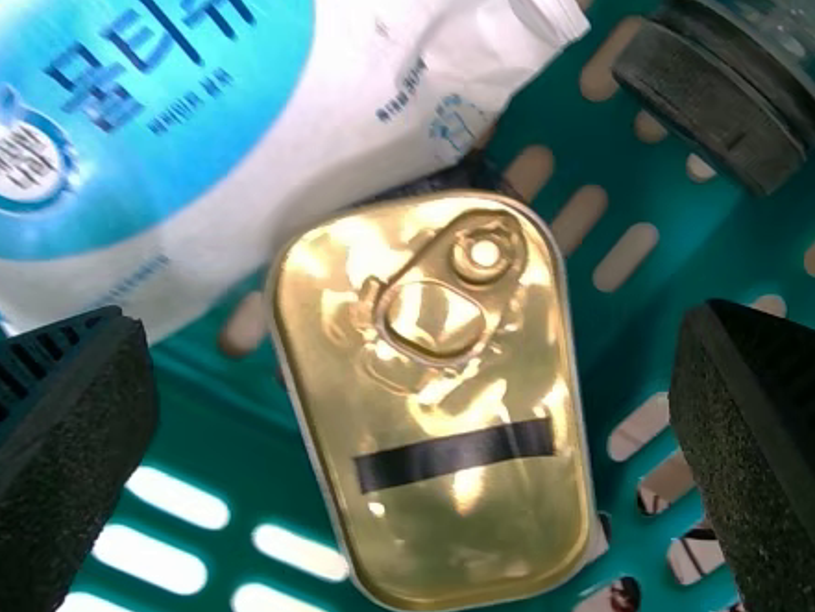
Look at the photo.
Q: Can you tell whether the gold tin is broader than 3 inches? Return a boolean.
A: false
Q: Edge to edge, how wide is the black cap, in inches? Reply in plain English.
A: Something like 0.8 inches.
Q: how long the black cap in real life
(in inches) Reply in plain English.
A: About 1.5 inches.
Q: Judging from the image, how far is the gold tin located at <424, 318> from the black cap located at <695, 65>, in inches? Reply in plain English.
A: It's about 2.6 inches.
